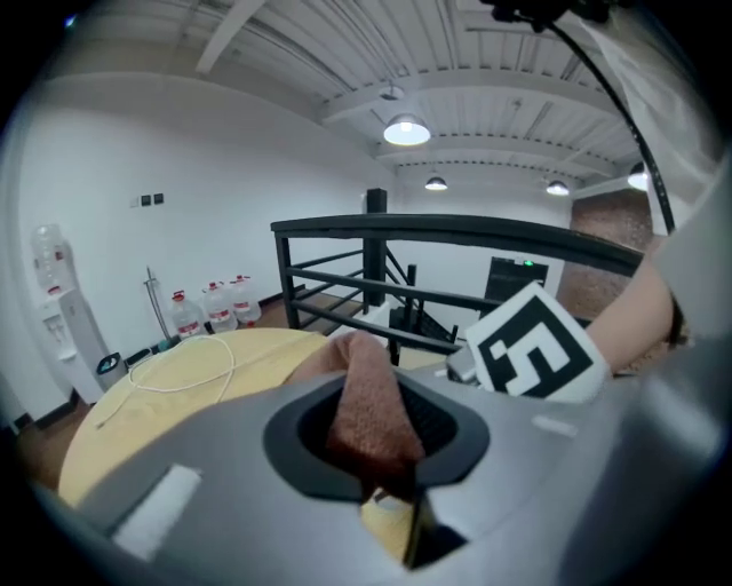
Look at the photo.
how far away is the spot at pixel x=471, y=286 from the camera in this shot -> Around 322.5 centimeters
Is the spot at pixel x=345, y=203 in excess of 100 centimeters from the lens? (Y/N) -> Y
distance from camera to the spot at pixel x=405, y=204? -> Around 410.7 centimeters
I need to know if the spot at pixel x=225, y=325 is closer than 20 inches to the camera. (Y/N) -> N
